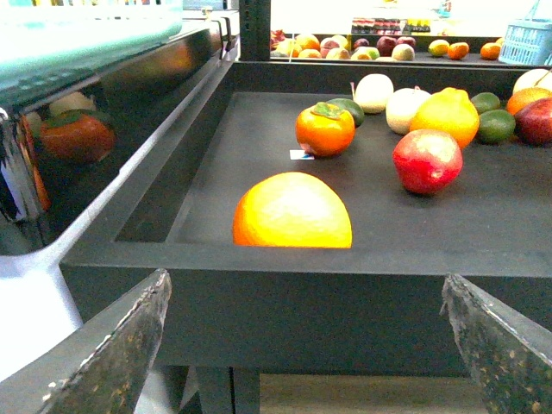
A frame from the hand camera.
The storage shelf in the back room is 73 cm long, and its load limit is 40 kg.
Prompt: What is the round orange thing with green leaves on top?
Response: It looks like a persimmon.

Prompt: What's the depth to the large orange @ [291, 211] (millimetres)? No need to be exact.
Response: Around 225 mm

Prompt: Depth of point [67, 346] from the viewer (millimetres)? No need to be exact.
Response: Around 67 mm

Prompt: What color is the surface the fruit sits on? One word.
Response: Black

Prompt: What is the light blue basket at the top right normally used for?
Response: It is normally used for holding or carrying things.

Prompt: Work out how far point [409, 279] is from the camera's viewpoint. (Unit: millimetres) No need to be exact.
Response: Around 182 mm

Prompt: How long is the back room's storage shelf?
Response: 73 cm

